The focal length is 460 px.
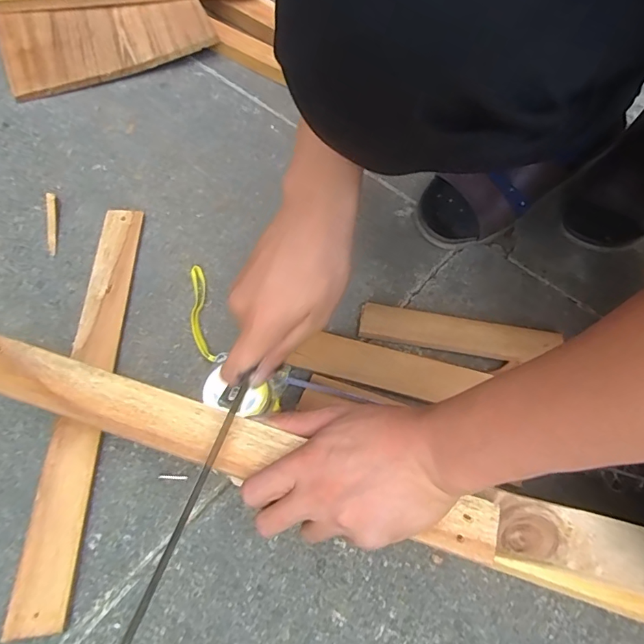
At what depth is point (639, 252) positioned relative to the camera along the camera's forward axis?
55.1cm

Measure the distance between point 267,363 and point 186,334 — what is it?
164 millimetres

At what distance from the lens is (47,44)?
685 millimetres

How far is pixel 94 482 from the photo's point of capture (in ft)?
1.272

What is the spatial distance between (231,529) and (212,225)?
0.331 m

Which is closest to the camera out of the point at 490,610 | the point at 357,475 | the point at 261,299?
the point at 357,475

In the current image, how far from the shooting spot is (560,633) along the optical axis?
1.135 ft

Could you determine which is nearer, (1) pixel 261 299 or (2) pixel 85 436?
(1) pixel 261 299

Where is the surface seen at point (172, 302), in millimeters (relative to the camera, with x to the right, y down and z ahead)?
(-154, -20, 483)

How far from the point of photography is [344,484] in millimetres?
285

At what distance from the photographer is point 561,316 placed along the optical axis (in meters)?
0.496

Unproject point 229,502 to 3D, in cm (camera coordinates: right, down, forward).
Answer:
(-7.7, 15.1, 38.5)

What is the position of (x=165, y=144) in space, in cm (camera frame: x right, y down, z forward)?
(-20.2, -22.8, 60.8)

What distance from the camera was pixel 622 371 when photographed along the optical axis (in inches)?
6.70

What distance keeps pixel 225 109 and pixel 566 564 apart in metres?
0.644

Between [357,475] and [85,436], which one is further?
[85,436]

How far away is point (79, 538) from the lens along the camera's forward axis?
1.186 feet

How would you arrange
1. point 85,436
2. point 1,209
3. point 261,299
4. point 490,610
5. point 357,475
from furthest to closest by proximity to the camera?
point 1,209 > point 85,436 > point 490,610 > point 261,299 > point 357,475

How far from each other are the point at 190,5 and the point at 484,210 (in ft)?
1.792

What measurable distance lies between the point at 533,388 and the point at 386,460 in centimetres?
10.8

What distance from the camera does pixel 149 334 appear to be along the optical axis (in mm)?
464

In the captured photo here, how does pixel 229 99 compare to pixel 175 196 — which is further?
pixel 229 99

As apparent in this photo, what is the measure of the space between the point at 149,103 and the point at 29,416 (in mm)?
450
